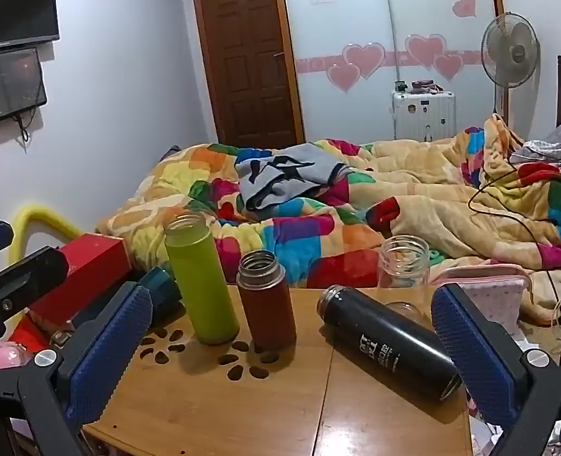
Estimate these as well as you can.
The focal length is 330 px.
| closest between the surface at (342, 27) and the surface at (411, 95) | the surface at (411, 95) |
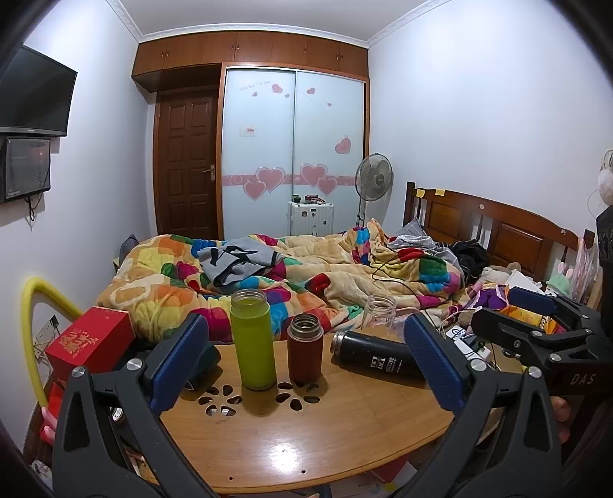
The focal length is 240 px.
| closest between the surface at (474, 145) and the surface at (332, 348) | the surface at (332, 348) |
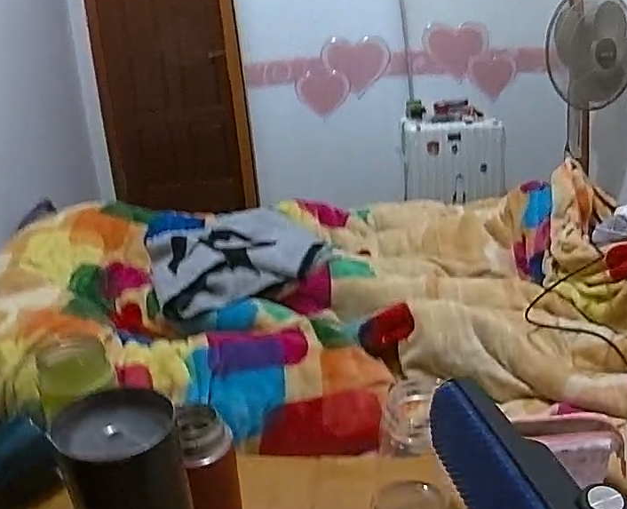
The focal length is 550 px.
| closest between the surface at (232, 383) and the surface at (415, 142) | the surface at (232, 383) |
